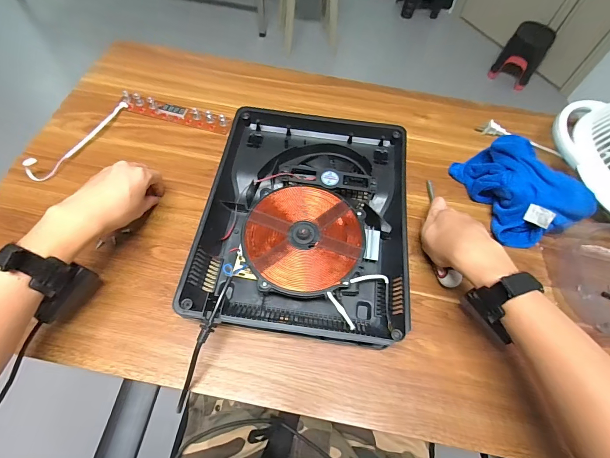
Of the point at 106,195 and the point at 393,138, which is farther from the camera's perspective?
the point at 393,138

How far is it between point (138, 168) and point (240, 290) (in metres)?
0.204

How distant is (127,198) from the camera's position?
41.0 centimetres

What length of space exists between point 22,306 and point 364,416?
14.68 inches

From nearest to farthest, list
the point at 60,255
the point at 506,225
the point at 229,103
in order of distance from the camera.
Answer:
the point at 60,255, the point at 506,225, the point at 229,103

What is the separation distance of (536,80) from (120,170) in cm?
252.1

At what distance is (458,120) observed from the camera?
64.3cm

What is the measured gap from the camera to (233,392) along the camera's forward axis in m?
0.392

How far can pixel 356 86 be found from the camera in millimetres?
688

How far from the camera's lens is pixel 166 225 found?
49.2 cm

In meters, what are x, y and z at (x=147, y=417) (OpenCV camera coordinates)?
(-0.212, 0.253, 0.448)

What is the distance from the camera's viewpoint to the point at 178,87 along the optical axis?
640 mm

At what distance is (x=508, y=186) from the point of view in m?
0.489

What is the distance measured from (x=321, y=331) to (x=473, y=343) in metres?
0.201

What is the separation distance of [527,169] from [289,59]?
171.5 centimetres

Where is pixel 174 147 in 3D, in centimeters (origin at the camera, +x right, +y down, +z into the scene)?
(-22.1, -13.9, 57.0)

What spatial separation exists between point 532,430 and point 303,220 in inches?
14.34

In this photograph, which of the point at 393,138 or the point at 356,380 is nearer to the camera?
the point at 356,380

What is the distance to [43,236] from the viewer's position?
34.4cm

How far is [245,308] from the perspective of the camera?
1.368 ft

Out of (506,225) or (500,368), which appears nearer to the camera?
(500,368)

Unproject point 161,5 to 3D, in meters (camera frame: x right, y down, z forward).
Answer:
(-0.890, -1.382, 2.087)

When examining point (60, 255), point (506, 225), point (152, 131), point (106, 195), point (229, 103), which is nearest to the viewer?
point (60, 255)
